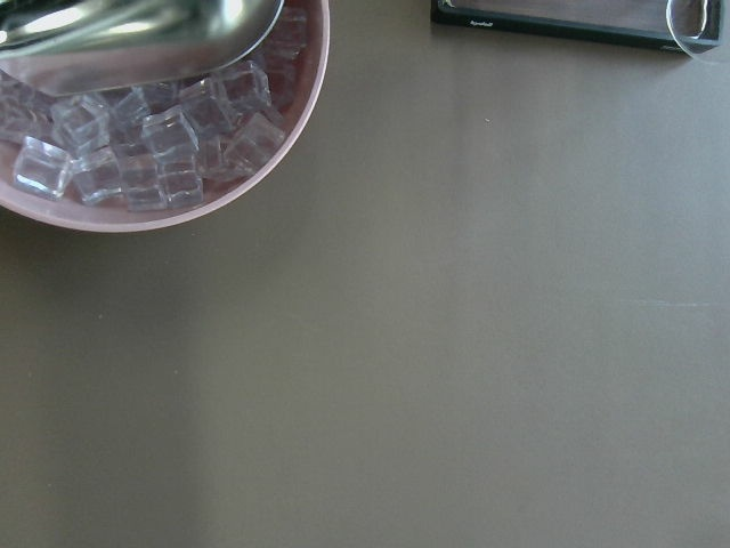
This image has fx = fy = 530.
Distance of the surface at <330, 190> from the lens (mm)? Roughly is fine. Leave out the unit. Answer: 353
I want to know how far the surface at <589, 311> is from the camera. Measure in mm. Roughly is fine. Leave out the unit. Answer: 383
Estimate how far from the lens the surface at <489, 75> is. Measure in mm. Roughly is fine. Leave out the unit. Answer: 371
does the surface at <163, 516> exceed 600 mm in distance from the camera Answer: No
